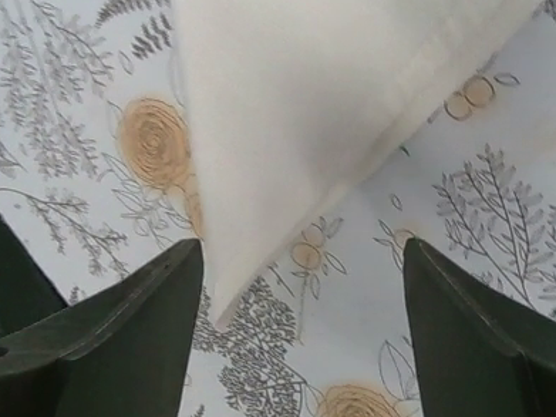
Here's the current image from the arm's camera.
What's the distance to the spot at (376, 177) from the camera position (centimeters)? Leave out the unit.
19.8
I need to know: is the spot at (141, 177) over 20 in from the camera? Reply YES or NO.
NO
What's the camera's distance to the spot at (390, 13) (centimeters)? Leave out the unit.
17.6
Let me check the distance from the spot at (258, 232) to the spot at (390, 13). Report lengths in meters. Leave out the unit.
0.100
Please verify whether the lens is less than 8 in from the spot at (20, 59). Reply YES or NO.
NO
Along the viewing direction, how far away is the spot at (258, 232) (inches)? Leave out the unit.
9.0
